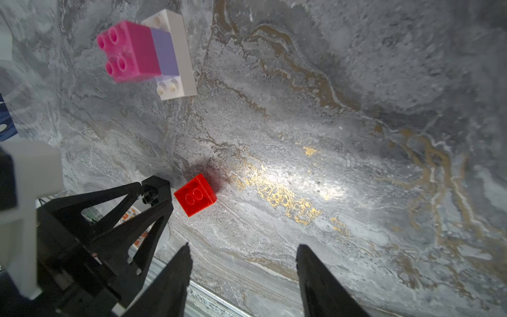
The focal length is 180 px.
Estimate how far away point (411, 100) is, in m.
0.109
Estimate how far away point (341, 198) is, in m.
0.146
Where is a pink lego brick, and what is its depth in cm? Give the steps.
Location: (125, 42)
Endpoints: (107, 56), (154, 45)
Span in pixels = sqrt((154 - 107)^2 + (56 - 45)^2) = 48 px
True span ≈ 3.4 cm
Depth = focal length * true span / span in pixels = 180 * 3.4 / 48 = 12.8 cm
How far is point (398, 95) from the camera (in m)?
0.111
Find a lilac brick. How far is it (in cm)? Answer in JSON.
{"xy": [162, 40], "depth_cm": 14.1}
